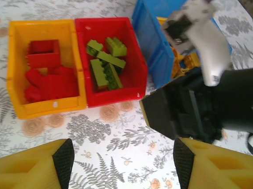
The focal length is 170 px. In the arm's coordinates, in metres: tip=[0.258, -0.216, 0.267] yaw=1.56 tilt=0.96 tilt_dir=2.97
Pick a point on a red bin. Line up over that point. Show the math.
Red bin: at (110, 100)
Going straight down, the gripper lands at: (93, 166)
Error right in the picture ≈ 0.023 m
Error up in the picture ≈ 0.115 m
Picture right, in the arm's axes = (cos(yaw), sin(yaw)) = (cos(1.56), sin(1.56)) = (0.011, 1.000)
Picture up, in the arm's axes = (-sin(yaw), cos(yaw)) = (-1.000, 0.011)
Move = error right × picture right + error up × picture up = 0.023 × (0.011, 1.000) + 0.115 × (-1.000, 0.011) = (-0.115, 0.024) m
Goal = tip + move = (0.258, -0.216) + (-0.115, 0.024) = (0.143, -0.192) m
Distance to move = √((-0.115)² + 0.024²) = 0.117 m
Lined up already (within 0.02 m)? 0.117 ≥ 0.02, so no
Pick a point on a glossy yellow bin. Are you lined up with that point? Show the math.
Glossy yellow bin: at (42, 23)
Going straight down, the gripper lands at: (93, 166)
Error right in the picture ≈ -0.122 m
Error up in the picture ≈ 0.248 m
Picture right, in the arm's axes = (cos(yaw), sin(yaw)) = (cos(1.56), sin(1.56)) = (0.011, 1.000)
Picture up, in the arm's axes = (-sin(yaw), cos(yaw)) = (-1.000, 0.011)
Move = error right × picture right + error up × picture up = -0.122 × (0.011, 1.000) + 0.248 × (-1.000, 0.011) = (-0.249, -0.119) m
Goal = tip + move = (0.258, -0.216) + (-0.249, -0.119) = (0.009, -0.335) m
Distance to move = √((-0.249)² + (-0.119)²) = 0.276 m
Lined up (within 0.02 m)? 0.276 ≥ 0.02, so no
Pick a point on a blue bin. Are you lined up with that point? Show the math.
Blue bin: at (147, 35)
Going straight down, the gripper lands at: (93, 166)
Error right in the picture ≈ 0.100 m
Error up in the picture ≈ 0.265 m
Picture right, in the arm's axes = (cos(yaw), sin(yaw)) = (cos(1.56), sin(1.56)) = (0.011, 1.000)
Picture up, in the arm's axes = (-sin(yaw), cos(yaw)) = (-1.000, 0.011)
Move = error right × picture right + error up × picture up = 0.100 × (0.011, 1.000) + 0.265 × (-1.000, 0.011) = (-0.264, 0.103) m
Goal = tip + move = (0.258, -0.216) + (-0.264, 0.103) = (-0.006, -0.113) m
Distance to move = √((-0.264)² + 0.103²) = 0.283 m
Lined up (within 0.02 m)? 0.283 ≥ 0.02, so no
